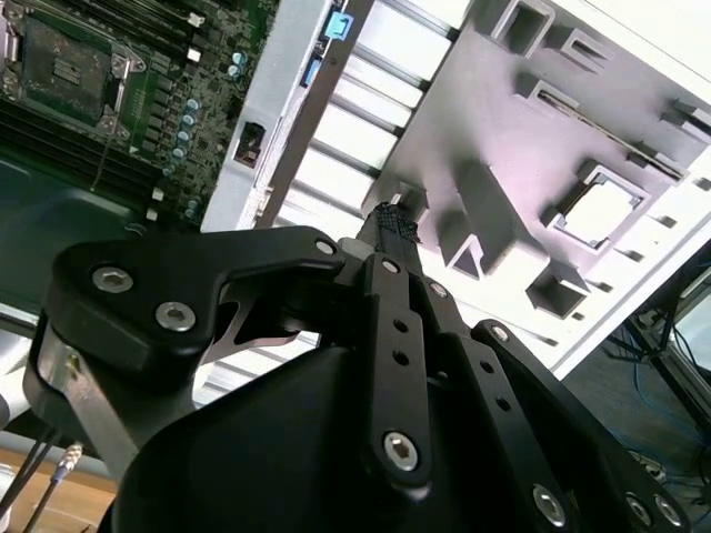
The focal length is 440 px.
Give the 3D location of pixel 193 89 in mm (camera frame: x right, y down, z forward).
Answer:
(-118, -129, 324)

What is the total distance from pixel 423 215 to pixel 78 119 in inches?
10.90

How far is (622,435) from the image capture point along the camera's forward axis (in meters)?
1.773

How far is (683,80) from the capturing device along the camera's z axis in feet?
1.058

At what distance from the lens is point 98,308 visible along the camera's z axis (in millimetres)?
68

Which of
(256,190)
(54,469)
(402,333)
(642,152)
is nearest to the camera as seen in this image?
(402,333)

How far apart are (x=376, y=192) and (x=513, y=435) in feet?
1.039

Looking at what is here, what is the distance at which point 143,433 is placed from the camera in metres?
0.065

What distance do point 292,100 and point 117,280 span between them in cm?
14.4

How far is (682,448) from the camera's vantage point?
1802mm

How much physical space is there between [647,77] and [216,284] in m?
0.366

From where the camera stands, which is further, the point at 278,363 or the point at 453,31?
the point at 278,363

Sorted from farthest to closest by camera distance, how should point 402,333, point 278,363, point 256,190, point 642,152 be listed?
1. point 278,363
2. point 642,152
3. point 256,190
4. point 402,333

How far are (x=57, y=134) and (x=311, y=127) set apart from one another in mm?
201

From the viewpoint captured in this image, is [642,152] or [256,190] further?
[642,152]

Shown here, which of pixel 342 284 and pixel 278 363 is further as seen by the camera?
pixel 278 363

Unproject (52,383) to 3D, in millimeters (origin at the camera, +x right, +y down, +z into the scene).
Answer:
(-55, 22, 80)

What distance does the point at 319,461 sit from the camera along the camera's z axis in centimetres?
6.4

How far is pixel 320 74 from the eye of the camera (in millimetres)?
316

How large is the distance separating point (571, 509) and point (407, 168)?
32.1 centimetres

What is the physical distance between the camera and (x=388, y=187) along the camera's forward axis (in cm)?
37.0

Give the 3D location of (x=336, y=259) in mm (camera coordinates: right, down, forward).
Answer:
(-4, -1, 112)

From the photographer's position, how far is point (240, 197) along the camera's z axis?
20.5 centimetres
